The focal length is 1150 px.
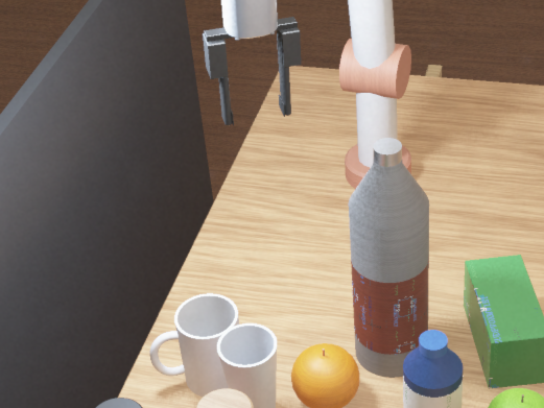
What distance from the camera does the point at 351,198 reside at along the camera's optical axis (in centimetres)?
127.0

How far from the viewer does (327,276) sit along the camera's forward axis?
1527 millimetres

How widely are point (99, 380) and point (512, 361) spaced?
27.18 inches

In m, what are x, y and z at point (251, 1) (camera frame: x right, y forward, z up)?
(-0.020, 1.087, 0.191)

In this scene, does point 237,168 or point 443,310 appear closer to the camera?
point 443,310

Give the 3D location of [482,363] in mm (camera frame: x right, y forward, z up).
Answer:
(249, 1373, -189)

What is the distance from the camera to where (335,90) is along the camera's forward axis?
6.123ft

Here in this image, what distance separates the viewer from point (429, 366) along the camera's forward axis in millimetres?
1236

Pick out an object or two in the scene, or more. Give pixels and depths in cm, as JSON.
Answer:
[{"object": "bottle", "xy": [388, 262], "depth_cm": 126.4}, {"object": "box", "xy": [506, 321], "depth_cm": 133.0}]

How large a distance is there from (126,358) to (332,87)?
551mm

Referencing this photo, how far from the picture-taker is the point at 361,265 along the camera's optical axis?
1.29m

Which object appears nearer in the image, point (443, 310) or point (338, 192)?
point (443, 310)

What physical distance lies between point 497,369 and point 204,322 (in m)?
0.35

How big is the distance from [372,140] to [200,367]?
1.467ft

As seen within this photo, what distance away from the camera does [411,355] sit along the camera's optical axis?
126.0 centimetres

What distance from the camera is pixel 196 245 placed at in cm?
159.5

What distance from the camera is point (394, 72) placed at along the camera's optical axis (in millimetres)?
1523
